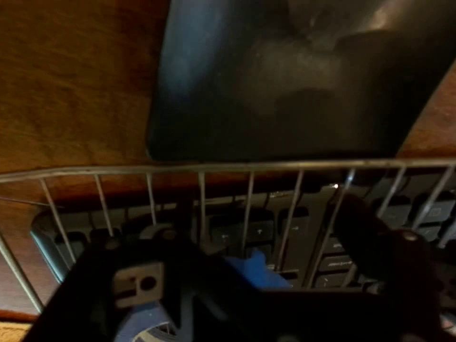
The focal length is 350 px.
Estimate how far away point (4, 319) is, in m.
0.281
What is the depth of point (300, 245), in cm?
20.4
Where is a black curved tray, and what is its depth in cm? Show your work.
Location: (297, 104)
Edge pixels: (157, 81), (441, 81)
Size in pixels = 441 - 157 = 284 px
Real size ≈ 9.3 cm
Distance = focal length × real size / size in pixels = 350 × 9.3 / 284 = 11.5 cm
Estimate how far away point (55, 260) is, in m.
0.199
